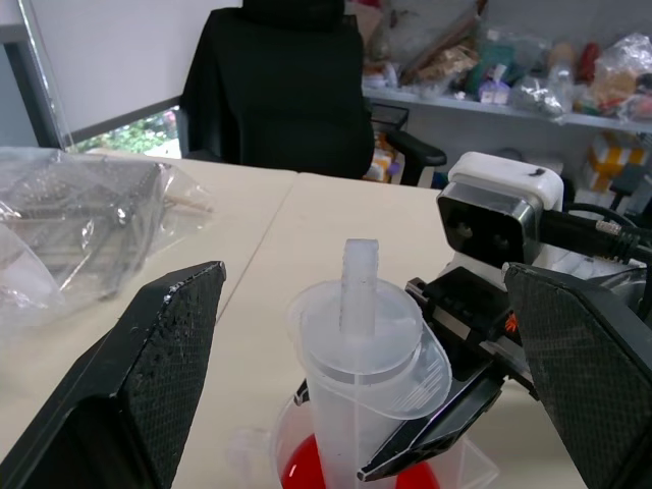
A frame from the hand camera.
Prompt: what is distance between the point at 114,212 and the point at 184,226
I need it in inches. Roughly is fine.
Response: 4

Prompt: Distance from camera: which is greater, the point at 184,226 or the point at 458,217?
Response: point at 184,226

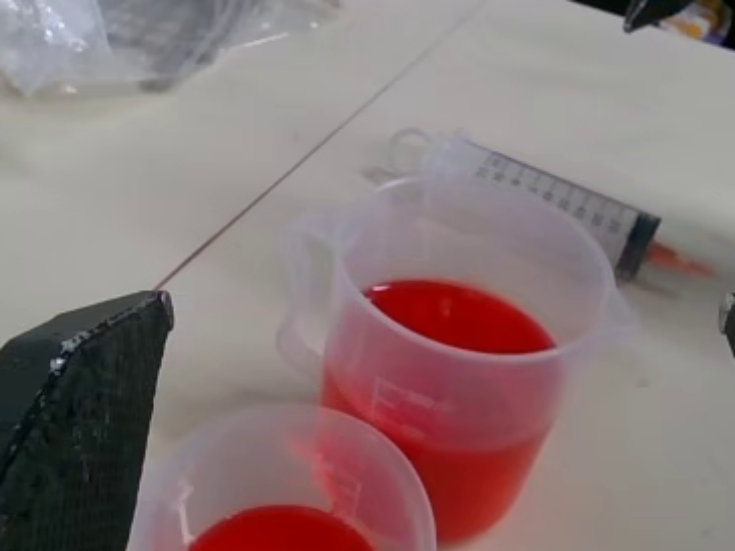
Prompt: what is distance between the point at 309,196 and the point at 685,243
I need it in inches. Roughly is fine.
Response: 8

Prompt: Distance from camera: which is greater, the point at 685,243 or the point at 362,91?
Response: point at 362,91

